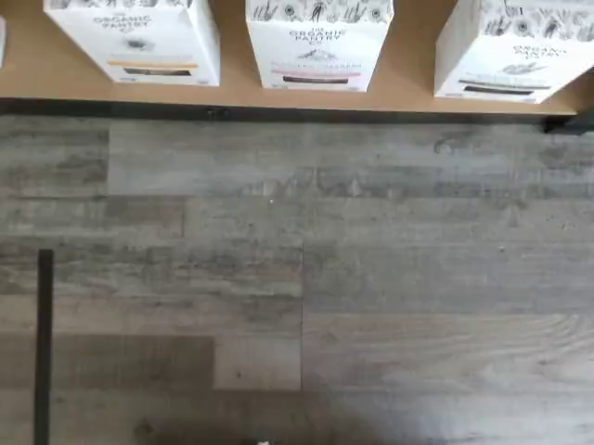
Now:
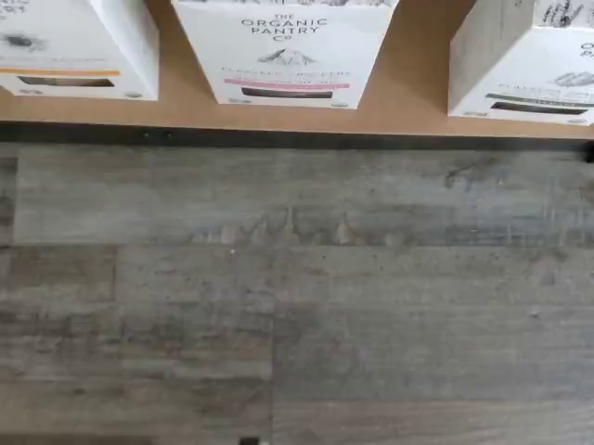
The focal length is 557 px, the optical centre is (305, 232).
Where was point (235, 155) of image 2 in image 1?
[273, 128]
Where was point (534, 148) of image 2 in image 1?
[503, 122]
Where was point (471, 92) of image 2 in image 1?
[448, 79]
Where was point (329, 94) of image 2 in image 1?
[346, 80]
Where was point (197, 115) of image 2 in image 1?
[247, 97]
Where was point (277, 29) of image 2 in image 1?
[312, 37]
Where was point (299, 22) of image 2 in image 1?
[327, 33]
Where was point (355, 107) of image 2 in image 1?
[364, 90]
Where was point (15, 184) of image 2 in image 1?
[108, 149]
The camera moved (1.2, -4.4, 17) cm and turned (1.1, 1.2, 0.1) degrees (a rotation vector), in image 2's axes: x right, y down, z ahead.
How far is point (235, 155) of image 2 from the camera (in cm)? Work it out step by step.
In image 1: (273, 128)
Lens distortion: small
Corrected for the turn = (273, 128) rotated by (-1.1, -1.2, -0.1) degrees = (261, 139)
Disparity in x = 261 - 235 = 26 px
Pixels from centre = 261 - 305 = -44 px
Depth = (focal length * move right - pixels from centre * move ahead) / disparity = (557 * 1.2 - (-44) * 17) / 26 = (668.4 - (-748)) / 26 = 1416.4 / 26 = 54.5 cm
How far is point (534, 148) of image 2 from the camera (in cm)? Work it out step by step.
In image 1: (503, 122)
Lens distortion: small
Corrected for the turn = (503, 122) rotated by (-1.1, -1.2, -0.1) degrees = (489, 133)
Disparity in x = 489 - 534 = -45 px
Pixels from centre = 489 - 305 = 184 px
Depth = (focal length * move right - pixels from centre * move ahead) / disparity = (557 * 1.2 - 184 * 17) / (-45) = (668.4 - 3128) / (-45) = -2459.6 / (-45) = 54.7 cm
